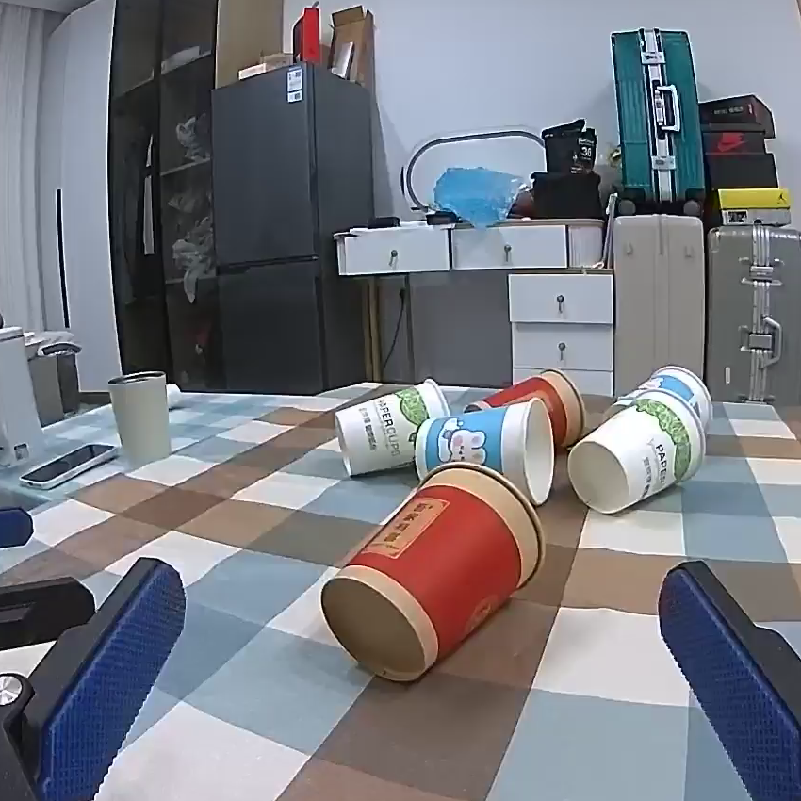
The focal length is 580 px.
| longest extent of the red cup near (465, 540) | 10.5 centimeters |
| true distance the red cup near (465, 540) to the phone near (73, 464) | 77.1 centimeters |
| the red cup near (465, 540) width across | 5.9 centimeters |
